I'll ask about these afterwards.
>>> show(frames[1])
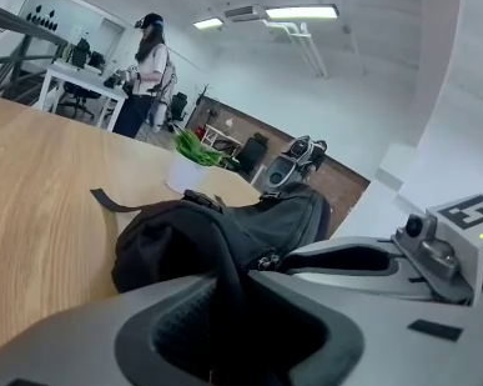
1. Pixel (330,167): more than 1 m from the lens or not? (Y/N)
Y
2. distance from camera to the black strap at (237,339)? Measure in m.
0.1 m
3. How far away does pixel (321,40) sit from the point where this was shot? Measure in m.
2.6 m
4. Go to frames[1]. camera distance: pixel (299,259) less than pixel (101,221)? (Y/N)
Y
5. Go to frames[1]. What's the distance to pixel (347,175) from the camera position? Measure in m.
2.8 m
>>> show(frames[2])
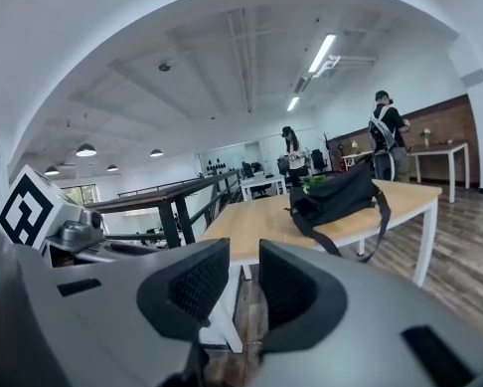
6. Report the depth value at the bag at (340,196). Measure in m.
0.6 m
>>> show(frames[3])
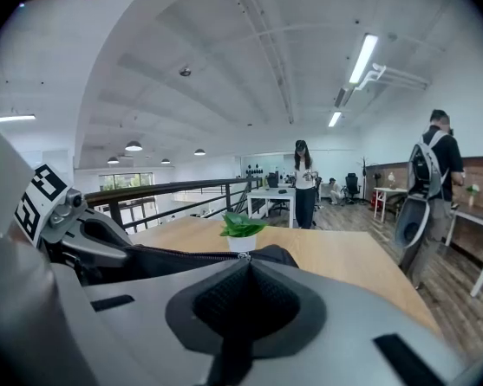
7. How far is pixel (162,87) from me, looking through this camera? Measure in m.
2.8 m
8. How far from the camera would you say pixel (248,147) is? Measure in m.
6.0 m
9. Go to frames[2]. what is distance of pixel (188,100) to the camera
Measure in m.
4.2 m
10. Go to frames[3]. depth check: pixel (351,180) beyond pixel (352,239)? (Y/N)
Y
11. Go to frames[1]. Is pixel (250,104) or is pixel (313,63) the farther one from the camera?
pixel (250,104)
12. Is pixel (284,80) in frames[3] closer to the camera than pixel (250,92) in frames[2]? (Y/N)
Y
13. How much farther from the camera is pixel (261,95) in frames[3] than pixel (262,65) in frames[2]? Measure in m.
0.6 m
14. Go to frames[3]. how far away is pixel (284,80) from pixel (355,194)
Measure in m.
4.6 m
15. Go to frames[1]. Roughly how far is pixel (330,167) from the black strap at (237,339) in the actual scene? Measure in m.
3.3 m
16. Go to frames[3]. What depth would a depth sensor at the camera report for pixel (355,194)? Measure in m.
4.0 m
